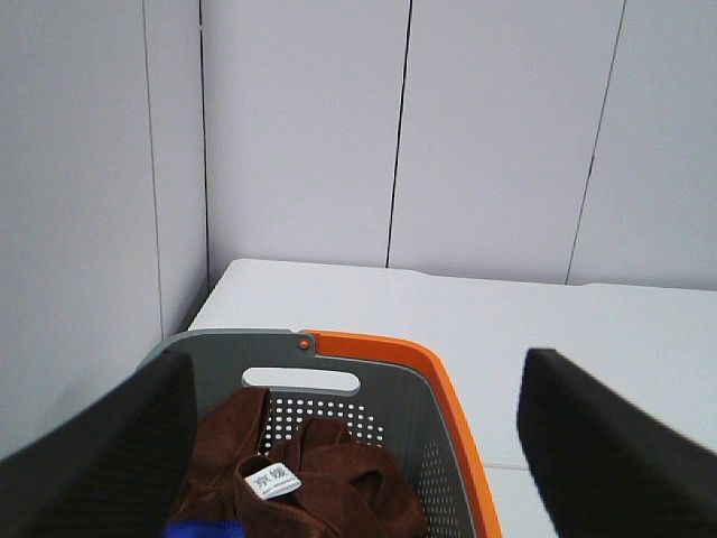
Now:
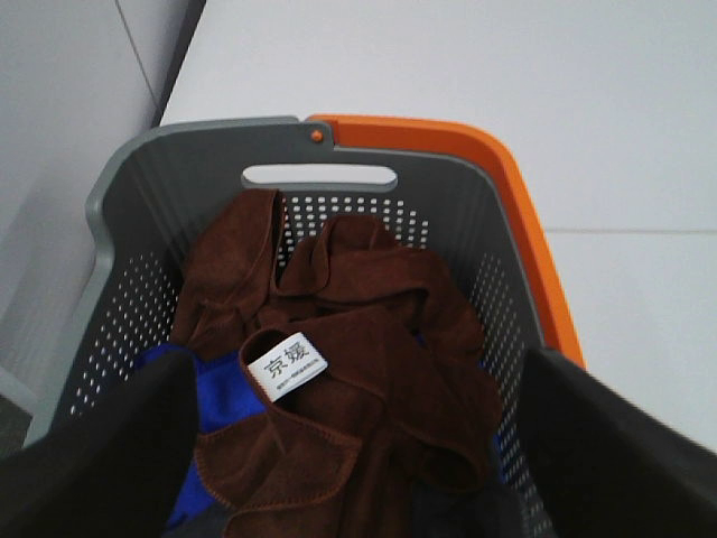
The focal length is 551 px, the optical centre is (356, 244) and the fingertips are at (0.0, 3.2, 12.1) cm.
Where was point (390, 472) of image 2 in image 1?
out of view
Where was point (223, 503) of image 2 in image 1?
out of view
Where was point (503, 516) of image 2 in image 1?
out of view
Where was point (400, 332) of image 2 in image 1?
[357, 497]
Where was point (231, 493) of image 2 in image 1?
out of view
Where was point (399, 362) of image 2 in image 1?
[355, 517]
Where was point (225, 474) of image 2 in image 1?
out of view
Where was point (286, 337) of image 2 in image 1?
[271, 464]
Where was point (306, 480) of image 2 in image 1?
out of view
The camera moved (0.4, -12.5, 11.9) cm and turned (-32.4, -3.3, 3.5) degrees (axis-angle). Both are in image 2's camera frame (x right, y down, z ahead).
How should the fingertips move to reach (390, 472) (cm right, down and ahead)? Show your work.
Match in image 1: out of view, so can't triangulate
Estimated depth ≈ 30.9 cm
Right of the camera = (x − centre x) × depth ÷ focal length = (390 − 356) × 30.9 ÷ 551 = 1.9 cm
Down from the camera = (y − centre y) × depth ÷ focal length = (472 − 244) × 30.9 ÷ 551 = 12.8 cm
Offset = (right, down, depth) − fingertips = (1.9, 12.8, 30.9) − (0.0, 3.2, 12.1) = (1.9, 9.6, 18.8) cm
Between the fingers? no
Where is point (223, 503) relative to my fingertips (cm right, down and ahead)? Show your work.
Match in image 1: out of view, so can't triangulate
Estimated depth ≈ 30.8 cm
Right of the camera ≈ -7.3 cm
Down from the camera ≈ 14.3 cm
Offset = (right, down, depth) − fingertips = (-7.3, 14.3, 30.8) − (0.0, 3.2, 12.1) = (-7.3, 11.1, 18.7) cm
Between the fingers? no
